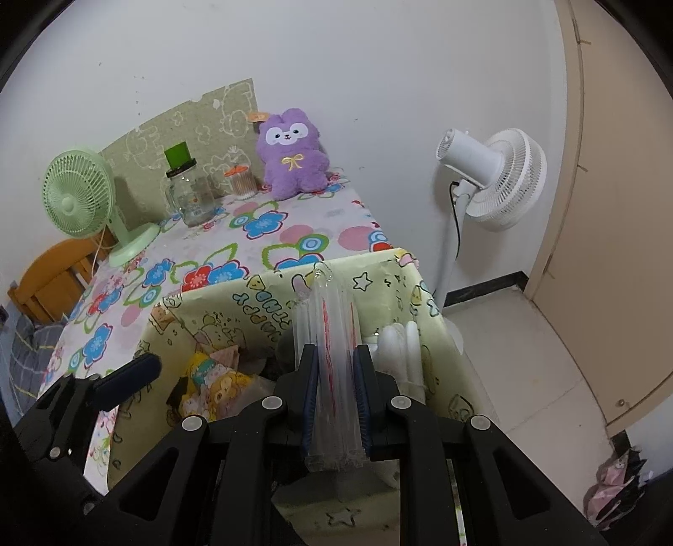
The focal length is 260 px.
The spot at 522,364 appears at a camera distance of 33.4in.
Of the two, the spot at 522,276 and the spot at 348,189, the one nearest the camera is the spot at 348,189.
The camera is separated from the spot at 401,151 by 24.2in.
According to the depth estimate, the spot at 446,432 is 2.7in from the camera.
